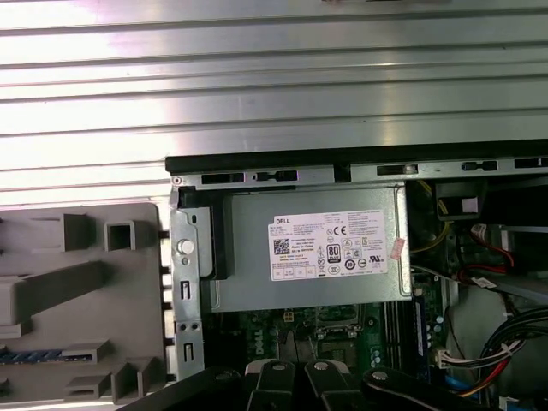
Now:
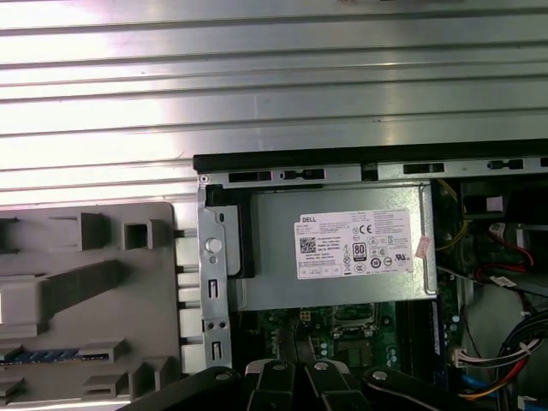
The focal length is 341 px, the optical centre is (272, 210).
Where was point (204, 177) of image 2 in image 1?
[177, 179]
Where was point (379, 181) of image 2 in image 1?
[353, 182]
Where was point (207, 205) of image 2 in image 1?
[179, 206]
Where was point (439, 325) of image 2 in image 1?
[422, 326]
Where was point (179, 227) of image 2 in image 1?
[164, 228]
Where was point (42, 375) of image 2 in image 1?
[26, 376]
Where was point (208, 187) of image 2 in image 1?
[181, 188]
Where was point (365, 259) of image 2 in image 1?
[339, 260]
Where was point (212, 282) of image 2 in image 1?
[184, 283]
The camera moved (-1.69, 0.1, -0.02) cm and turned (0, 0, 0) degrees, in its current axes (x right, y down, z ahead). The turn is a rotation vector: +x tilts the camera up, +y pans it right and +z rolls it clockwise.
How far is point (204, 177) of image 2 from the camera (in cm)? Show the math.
Same point in image 1: (177, 179)
Lens distortion: small
Corrected for the turn = (177, 179) rotated by (0, 0, 0) degrees = (177, 179)
Parallax in x = 177 - 204 = -27 px
Pixels from centre = 177 - 272 = -95 px
Depth = (focal length * move right - pixels from centre * move ahead) / parallax = (341 * (-1.69) - (-95) * (-0.02)) / (-27) = (-576.29 - 1.9) / (-27) = -578.19 / (-27) = 21.4 cm
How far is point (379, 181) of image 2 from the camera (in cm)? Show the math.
Same point in image 1: (353, 182)
Lens distortion: small
Corrected for the turn = (353, 182) rotated by (0, 0, 0) degrees = (353, 182)
Parallax in x = 353 - 379 = -26 px
Pixels from centre = 353 - 272 = 81 px
Depth = (focal length * move right - pixels from centre * move ahead) / parallax = (341 * (-1.69) - 81 * (-0.02)) / (-26) = (-576.29 - (-1.62)) / (-26) = -574.67 / (-26) = 22.1 cm
